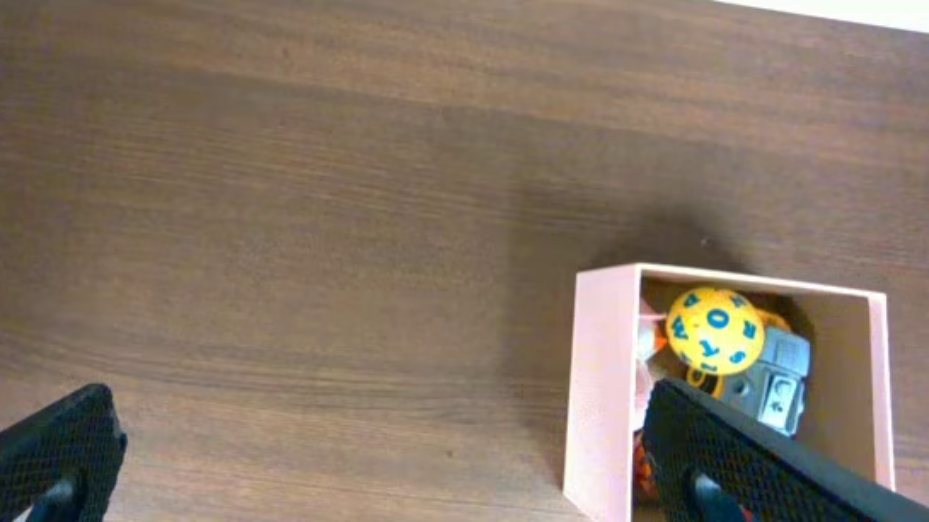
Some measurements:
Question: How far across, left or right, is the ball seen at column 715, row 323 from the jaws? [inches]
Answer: right by 9.3 inches

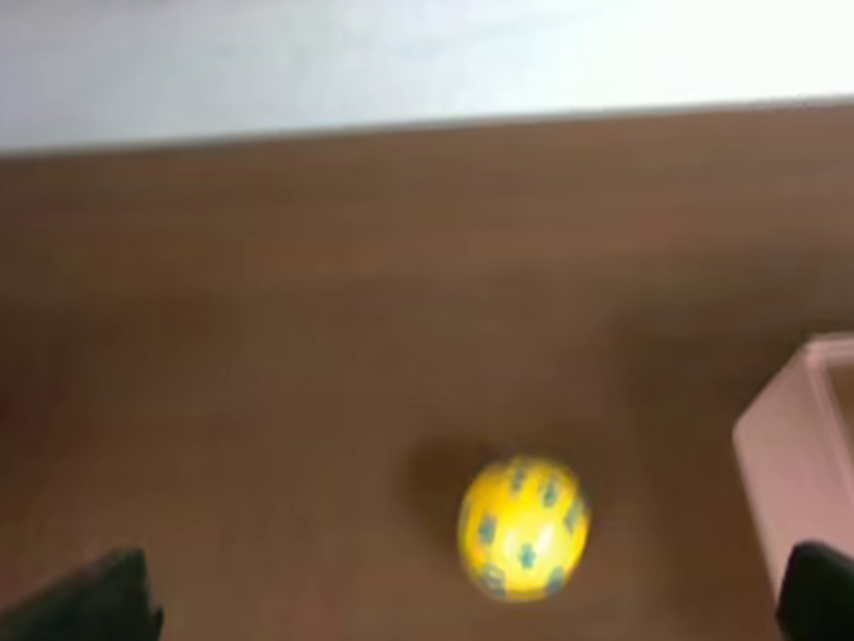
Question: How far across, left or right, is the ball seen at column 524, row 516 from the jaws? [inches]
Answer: right by 0.9 inches

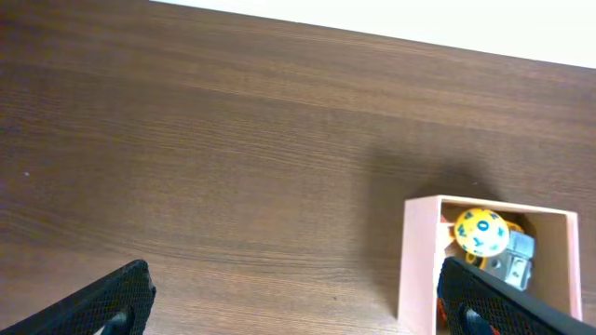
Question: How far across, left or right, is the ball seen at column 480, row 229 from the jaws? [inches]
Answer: right by 9.4 inches

